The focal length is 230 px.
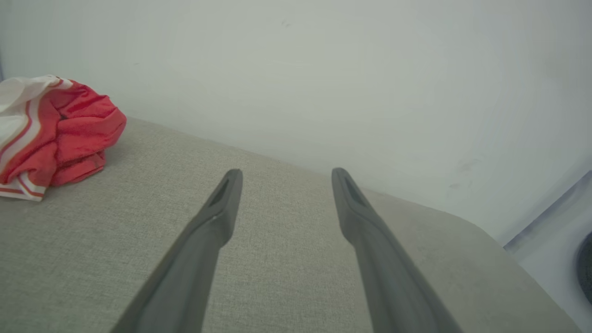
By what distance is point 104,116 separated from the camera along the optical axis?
27.5cm

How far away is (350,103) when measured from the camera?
64.2cm

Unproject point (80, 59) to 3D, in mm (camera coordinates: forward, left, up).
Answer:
(538, 535, 248)

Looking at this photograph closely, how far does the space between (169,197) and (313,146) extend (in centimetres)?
47.0

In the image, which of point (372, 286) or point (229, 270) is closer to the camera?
point (372, 286)

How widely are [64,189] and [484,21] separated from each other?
0.907 meters

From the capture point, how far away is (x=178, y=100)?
0.602 metres

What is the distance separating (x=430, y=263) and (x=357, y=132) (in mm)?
407

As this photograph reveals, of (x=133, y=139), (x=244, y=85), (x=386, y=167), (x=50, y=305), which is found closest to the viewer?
(x=50, y=305)

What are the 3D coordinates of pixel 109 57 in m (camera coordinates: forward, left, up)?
(0.542, 0.458, 0.252)

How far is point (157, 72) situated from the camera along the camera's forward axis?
566mm

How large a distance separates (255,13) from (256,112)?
237mm

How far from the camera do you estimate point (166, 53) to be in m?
0.549

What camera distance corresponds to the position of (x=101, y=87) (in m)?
0.572

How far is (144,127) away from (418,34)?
669mm

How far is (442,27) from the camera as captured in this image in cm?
57.0

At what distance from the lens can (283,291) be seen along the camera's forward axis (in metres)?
0.235

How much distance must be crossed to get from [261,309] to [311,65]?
1.780ft

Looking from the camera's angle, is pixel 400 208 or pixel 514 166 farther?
pixel 514 166

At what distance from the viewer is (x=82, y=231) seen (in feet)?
0.686

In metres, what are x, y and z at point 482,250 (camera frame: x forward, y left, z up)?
(0.487, -0.415, -0.204)

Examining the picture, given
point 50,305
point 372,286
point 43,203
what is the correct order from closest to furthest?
point 372,286
point 50,305
point 43,203

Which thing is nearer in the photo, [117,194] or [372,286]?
[372,286]
